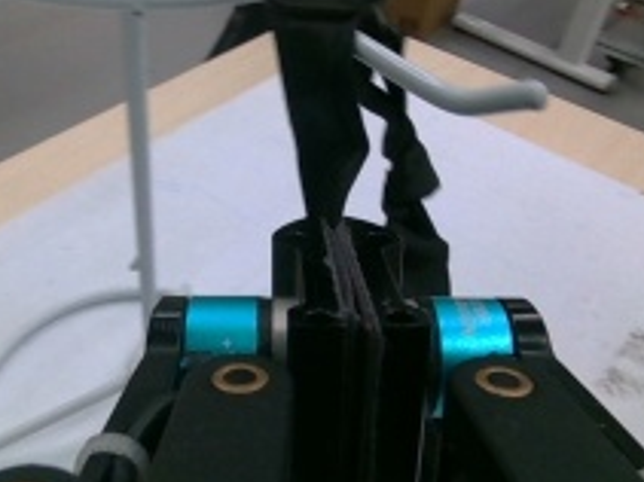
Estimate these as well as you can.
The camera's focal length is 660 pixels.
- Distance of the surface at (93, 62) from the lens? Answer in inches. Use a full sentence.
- The estimated depth of the surface at (93, 62) from the camera is 67.7 inches.
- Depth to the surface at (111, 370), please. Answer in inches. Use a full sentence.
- The depth at the surface at (111, 370) is 11.3 inches.
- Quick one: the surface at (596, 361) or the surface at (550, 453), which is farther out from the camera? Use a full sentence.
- Of the surface at (550, 453) and the surface at (596, 361), the more remote from the camera is the surface at (596, 361).
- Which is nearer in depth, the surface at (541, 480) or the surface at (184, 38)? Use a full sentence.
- In the depth comparison of the surface at (541, 480) and the surface at (184, 38), the closer one is the surface at (541, 480).
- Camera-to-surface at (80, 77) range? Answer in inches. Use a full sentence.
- The depth at the surface at (80, 77) is 65.2 inches.
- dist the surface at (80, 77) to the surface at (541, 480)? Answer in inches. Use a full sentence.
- The distance from the surface at (80, 77) to the surface at (541, 480) is 69.9 inches.
